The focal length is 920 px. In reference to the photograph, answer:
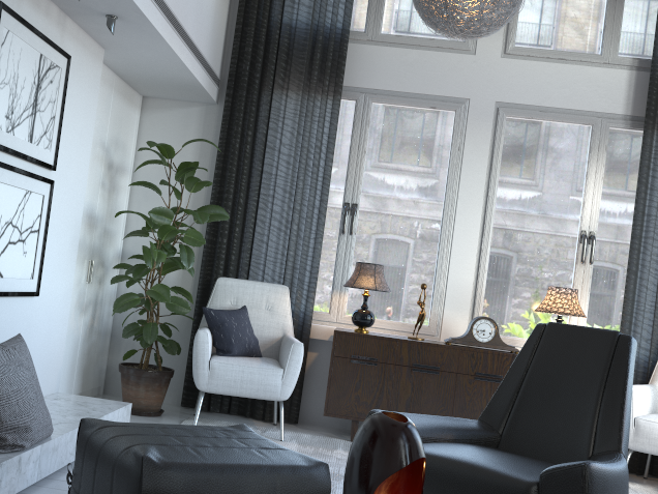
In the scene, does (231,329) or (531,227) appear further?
(531,227)

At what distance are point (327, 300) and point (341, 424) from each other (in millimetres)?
754

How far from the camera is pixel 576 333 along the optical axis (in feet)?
11.2

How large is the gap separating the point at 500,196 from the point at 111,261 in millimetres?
2394

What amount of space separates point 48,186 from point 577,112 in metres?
3.23

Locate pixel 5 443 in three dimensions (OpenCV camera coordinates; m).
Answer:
(-1.08, 0.66, 3.01)

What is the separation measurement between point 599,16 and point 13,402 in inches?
166

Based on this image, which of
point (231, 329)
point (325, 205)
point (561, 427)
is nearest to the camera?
point (561, 427)

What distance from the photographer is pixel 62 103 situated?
403 centimetres

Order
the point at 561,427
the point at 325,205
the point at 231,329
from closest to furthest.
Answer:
1. the point at 561,427
2. the point at 231,329
3. the point at 325,205

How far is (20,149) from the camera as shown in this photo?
11.9 ft

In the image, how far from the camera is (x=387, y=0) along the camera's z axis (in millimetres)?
5728

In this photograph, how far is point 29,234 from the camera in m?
3.82

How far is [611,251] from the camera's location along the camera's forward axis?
5589 millimetres

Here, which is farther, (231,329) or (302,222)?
(302,222)

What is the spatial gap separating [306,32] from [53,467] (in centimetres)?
318

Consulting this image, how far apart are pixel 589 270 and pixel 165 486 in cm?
390

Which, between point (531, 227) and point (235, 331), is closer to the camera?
point (235, 331)

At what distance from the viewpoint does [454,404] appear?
5077mm

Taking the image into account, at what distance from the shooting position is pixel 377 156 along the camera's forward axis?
5.68 meters

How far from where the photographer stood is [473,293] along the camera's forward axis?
560cm

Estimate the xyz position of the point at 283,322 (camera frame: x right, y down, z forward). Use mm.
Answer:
(-265, 443, 5370)

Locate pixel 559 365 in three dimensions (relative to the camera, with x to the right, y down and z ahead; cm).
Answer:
(83, 43, 337)
